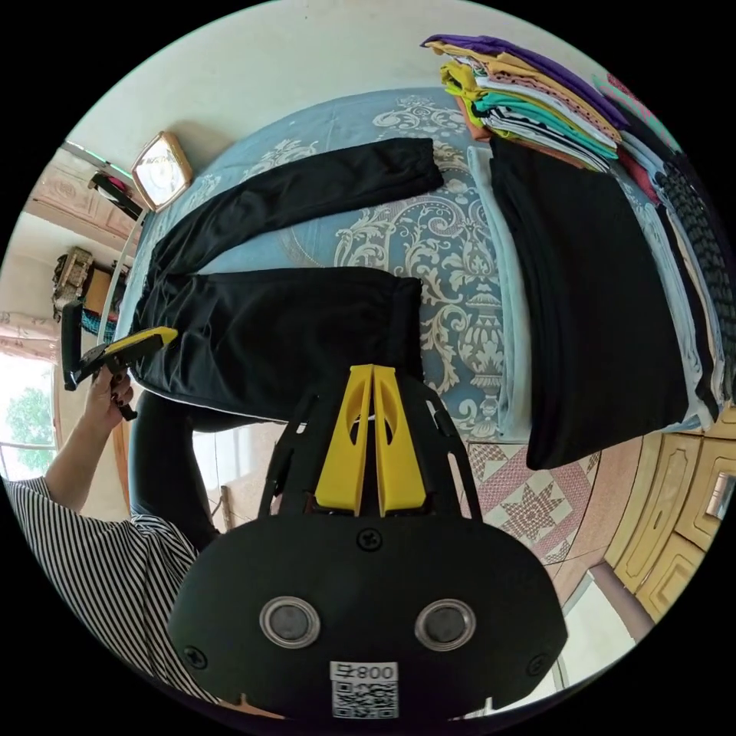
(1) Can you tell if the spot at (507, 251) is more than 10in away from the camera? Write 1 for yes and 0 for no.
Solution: 0
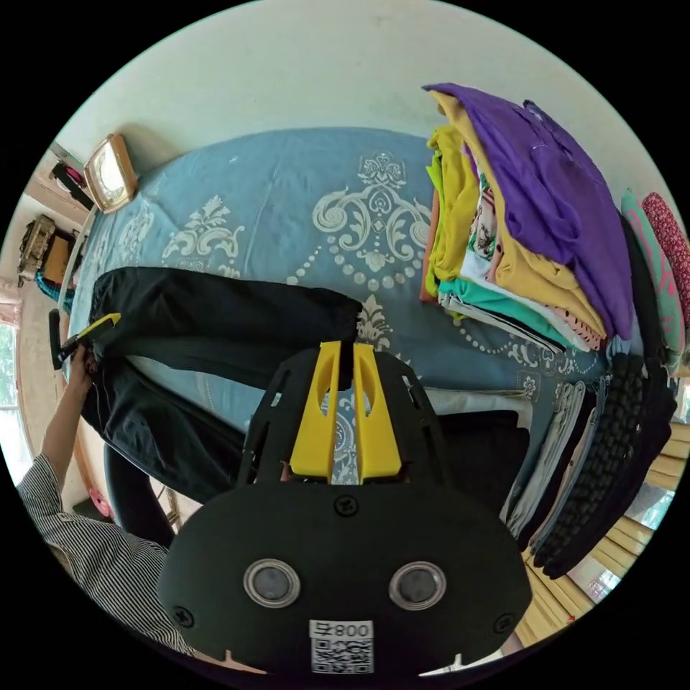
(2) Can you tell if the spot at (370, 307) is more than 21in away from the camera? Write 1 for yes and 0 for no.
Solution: 0
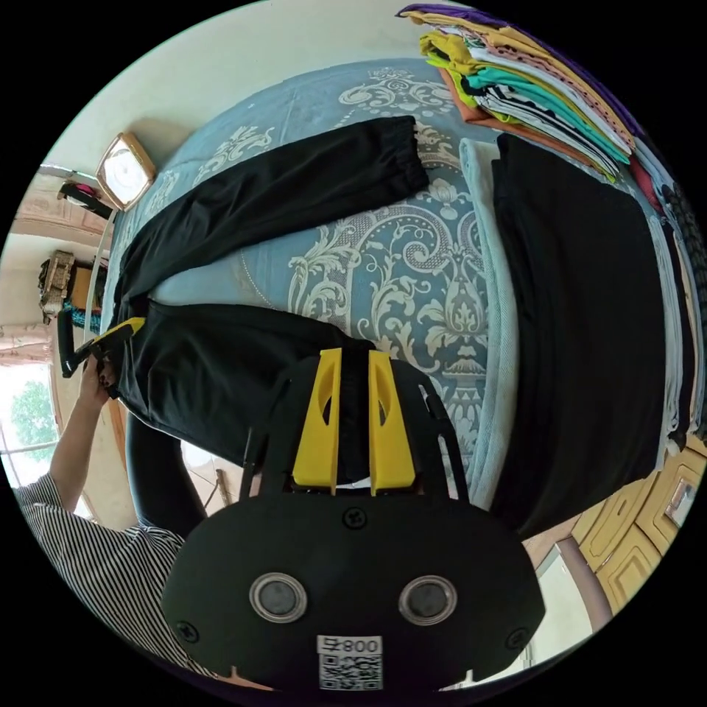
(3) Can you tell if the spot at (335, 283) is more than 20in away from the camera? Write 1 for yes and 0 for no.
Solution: 0
